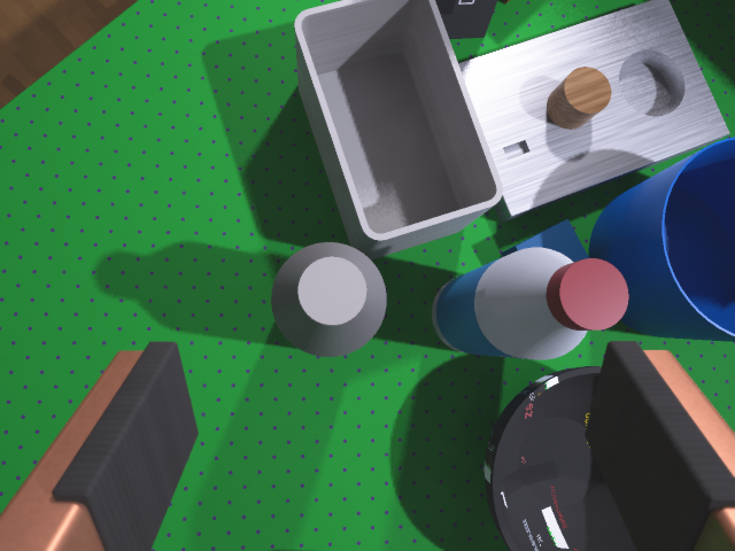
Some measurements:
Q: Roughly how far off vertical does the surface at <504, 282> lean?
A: 25 deg
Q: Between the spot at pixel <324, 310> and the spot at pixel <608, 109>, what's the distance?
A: 0.302 meters
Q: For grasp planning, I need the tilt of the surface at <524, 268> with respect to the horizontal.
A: 65 deg
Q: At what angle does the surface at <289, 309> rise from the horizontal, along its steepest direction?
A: 61 deg
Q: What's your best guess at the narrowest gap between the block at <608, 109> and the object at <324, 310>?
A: 0.120 meters
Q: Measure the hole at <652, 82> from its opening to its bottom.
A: 0.017 meters
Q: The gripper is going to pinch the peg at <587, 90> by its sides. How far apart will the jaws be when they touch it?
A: 0.035 meters
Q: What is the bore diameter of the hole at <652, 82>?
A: 0.055 meters
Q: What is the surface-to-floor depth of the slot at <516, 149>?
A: 0.005 meters
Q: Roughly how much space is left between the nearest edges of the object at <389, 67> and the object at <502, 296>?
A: 0.032 meters
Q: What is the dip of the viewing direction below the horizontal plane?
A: 81 deg
